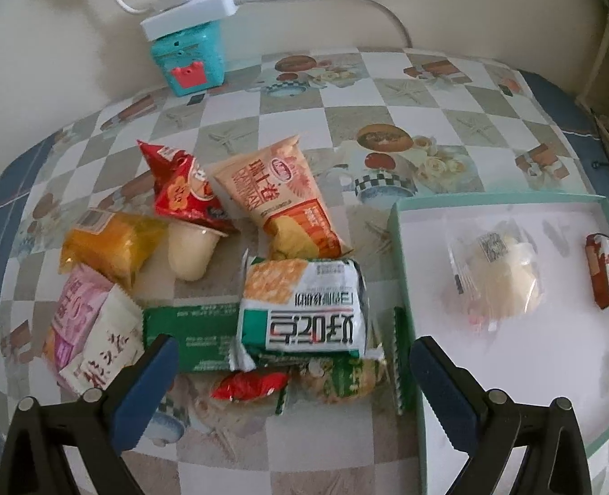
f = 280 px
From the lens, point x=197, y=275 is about 18 centimetres away.
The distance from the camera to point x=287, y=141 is 18 centimetres.
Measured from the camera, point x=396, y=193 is 21 centimetres away.
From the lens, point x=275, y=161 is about 17 centimetres away.
